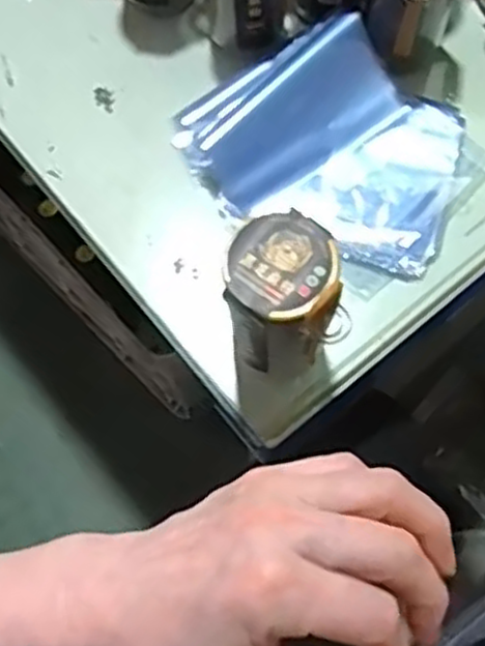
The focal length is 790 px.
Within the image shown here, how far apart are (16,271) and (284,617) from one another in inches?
38.97

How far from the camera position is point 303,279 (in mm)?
442

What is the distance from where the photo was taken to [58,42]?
65.6cm

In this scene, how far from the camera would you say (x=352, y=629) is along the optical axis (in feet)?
0.905

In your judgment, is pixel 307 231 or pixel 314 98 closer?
pixel 307 231

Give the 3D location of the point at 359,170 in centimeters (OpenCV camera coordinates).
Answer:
(8.8, -11.5, 58.8)

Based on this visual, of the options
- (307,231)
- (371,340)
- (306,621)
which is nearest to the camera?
(306,621)

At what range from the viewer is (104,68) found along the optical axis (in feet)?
2.115

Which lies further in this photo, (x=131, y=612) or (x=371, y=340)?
(x=371, y=340)

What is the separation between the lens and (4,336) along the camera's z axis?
1172 mm

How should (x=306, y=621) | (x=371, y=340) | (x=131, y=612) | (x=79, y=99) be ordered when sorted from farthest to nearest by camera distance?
(x=79, y=99), (x=371, y=340), (x=131, y=612), (x=306, y=621)

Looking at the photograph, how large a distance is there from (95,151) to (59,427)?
61.7 cm

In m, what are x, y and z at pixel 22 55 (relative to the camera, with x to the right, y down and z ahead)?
(-0.179, -0.218, 0.651)

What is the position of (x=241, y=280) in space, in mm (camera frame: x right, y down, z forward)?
(0, -24, 441)

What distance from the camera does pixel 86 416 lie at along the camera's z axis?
3.768ft

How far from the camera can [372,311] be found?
565 mm

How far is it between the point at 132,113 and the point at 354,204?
0.640ft

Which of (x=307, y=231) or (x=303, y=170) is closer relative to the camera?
(x=307, y=231)

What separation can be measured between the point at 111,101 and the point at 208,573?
447mm

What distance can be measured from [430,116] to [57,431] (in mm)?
757

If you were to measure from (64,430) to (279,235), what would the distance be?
777 millimetres

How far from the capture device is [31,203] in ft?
3.550

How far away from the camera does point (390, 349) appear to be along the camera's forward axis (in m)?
0.561
